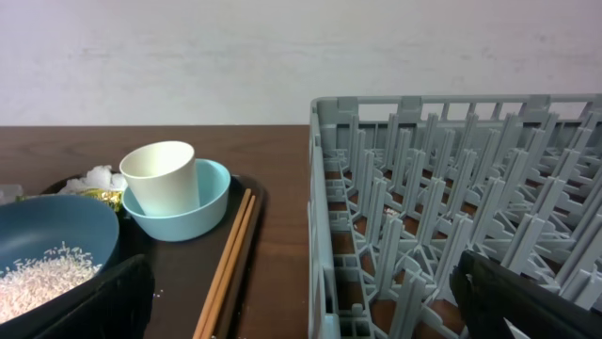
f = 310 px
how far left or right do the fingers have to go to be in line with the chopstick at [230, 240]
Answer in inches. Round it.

3 in left

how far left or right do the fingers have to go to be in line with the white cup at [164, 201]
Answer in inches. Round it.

5 in left

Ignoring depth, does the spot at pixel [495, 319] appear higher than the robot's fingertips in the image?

No

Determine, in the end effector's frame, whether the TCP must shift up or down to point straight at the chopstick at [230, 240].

Down

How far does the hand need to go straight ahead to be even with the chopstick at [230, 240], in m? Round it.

About 0.20 m

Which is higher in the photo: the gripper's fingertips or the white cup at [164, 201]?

The white cup at [164, 201]

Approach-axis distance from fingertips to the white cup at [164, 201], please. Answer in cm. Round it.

About 20 cm

